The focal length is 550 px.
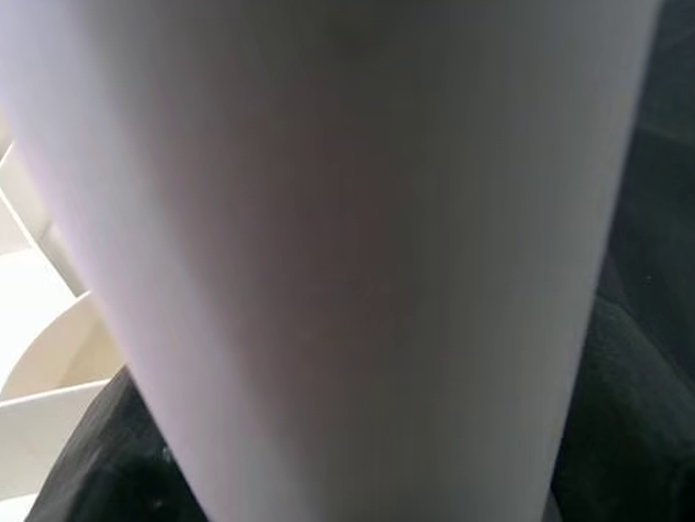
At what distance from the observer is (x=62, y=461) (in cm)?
6.2

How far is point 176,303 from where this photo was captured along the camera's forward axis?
0.190 ft

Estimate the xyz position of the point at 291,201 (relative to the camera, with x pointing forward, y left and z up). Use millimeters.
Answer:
(51, 5, 6)

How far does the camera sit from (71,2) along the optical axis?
4.6cm

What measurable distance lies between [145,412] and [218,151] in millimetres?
34

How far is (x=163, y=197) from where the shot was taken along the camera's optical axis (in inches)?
2.07

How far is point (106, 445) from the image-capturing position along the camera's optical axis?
61mm

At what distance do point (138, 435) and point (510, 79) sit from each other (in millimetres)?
55

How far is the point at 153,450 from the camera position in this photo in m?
0.062

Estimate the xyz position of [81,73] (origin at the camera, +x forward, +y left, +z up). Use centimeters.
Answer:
(4.9, 2.5, 1.7)

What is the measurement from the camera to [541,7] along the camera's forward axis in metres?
0.050

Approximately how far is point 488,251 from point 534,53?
0.76 inches

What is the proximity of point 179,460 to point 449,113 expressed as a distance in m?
0.048

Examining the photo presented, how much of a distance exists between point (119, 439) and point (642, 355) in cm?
6.1

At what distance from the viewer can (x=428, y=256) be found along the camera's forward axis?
0.054m

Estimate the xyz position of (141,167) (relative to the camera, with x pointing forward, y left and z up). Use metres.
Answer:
(0.052, 0.020, 0.009)

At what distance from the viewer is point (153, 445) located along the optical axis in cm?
6.2
